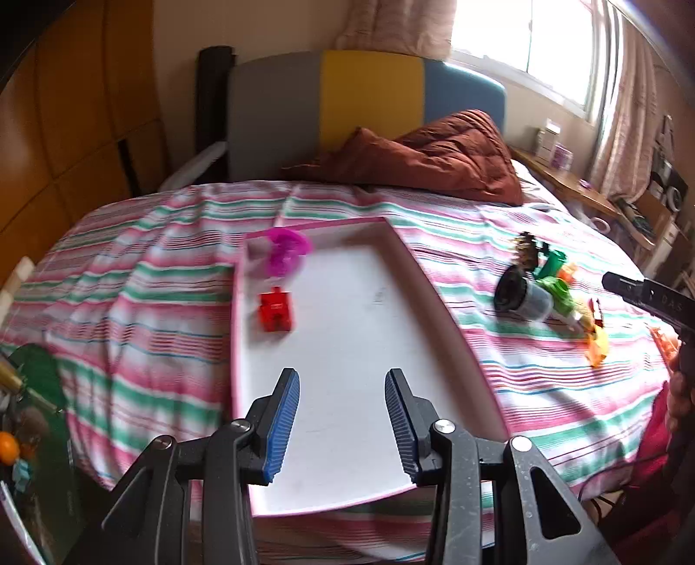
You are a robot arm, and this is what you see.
[request] Please compute the straight-line distance between the red toy block seen at (275,311) and the point at (532,315).
[reply] Roughly 28.3 cm.
[request] Please compute the straight-line distance between the point at (374,330) and the point at (391,183).
[reply] Roughly 32.6 cm.
[request] Please compute the straight-line distance between the point at (291,213) and the point at (387,297).
[reply] Roughly 21.8 cm.
[request] Please compute the straight-line distance between the point at (532,183) and the point at (355,306).
[reply] Roughly 72.4 cm.
